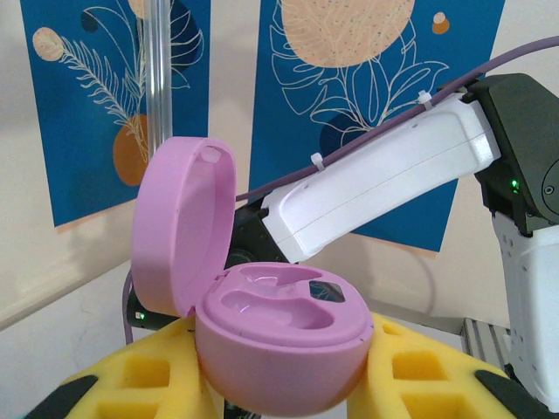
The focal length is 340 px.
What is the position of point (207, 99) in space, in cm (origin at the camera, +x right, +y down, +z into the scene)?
(-16.1, -24.4, 76.0)

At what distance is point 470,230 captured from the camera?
24.94 inches

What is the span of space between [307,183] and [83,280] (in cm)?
63.0

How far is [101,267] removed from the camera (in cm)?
74.6

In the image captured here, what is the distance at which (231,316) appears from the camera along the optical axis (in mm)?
72

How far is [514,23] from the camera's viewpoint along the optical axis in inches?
20.91

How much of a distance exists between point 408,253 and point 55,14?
75.6 centimetres

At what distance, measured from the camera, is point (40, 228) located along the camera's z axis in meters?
0.598

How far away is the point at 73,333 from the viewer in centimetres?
55.0

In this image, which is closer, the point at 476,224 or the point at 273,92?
the point at 476,224

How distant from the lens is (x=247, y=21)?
68.1 cm

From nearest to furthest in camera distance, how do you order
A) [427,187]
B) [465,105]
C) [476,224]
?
[465,105] → [427,187] → [476,224]

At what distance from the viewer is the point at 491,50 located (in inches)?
21.69

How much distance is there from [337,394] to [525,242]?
269mm

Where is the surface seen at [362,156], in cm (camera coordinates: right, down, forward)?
(6.3, -4.0, 26.0)

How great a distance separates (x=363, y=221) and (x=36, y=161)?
0.564 metres

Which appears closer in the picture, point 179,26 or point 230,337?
point 230,337

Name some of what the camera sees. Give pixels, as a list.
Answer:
- pink charging case (279,326)
- lid (178,228)
